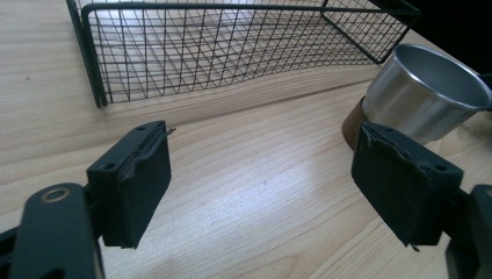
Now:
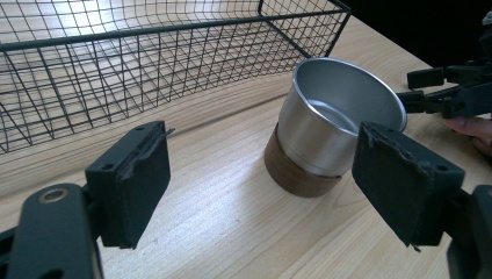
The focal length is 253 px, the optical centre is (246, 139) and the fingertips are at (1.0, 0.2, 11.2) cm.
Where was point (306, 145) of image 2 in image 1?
[398, 112]
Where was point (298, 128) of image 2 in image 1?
[395, 96]
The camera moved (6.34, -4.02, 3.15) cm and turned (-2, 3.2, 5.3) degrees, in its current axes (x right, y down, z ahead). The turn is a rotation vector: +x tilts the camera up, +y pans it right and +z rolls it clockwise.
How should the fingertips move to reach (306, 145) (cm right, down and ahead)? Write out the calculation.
Match in image 1: (398, 112)
Lens distortion: small
Without the rotation = (398, 112) rotated by (2, -3.2, -5.3) degrees = (377, 91)
Disparity in x = 377 - 306 = 71 px
Pixels from centre = 377 - 246 = 131 px
Depth = (focal length * move right - pixels from centre * move ahead) / disparity = (253 * 6.34 - 131 * 3.15) / 71 = (1604.02 - 412.65) / 71 = 1191.37 / 71 = 16.8 cm
Right of the camera = (x - centre x) * depth / focal length = (306 - 246) * 16.8 / 253 = 4.0 cm
Down from the camera = (y - centre y) * depth / focal length = (145 - 139) * 16.8 / 253 = 0.4 cm
Offset = (right, down, depth) - fingertips = (4.0, 0.4, 16.8) - (1.0, 0.2, 11.2) = (3.0, 0.2, 5.6) cm
Would closing now pinch that exact spot? no
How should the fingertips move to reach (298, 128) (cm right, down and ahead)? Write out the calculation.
Match in image 1: (395, 96)
Lens distortion: small
Without the rotation = (395, 96) rotated by (2, -3.2, -5.3) degrees = (373, 76)
Disparity in x = 373 - 298 = 75 px
Pixels from centre = 373 - 246 = 127 px
Depth = (focal length * move right - pixels from centre * move ahead) / disparity = (253 * 6.34 - 127 * 3.15) / 75 = (1604.02 - 400.05) / 75 = 1203.97 / 75 = 16.1 cm
Right of the camera = (x - centre x) * depth / focal length = (298 - 246) * 16.1 / 253 = 3.3 cm
Down from the camera = (y - centre y) * depth / focal length = (128 - 139) * 16.1 / 253 = -0.7 cm
Offset = (right, down, depth) - fingertips = (3.3, -0.7, 16.1) - (1.0, 0.2, 11.2) = (2.3, -0.9, 4.9) cm
Would closing now pinch that exact spot? no
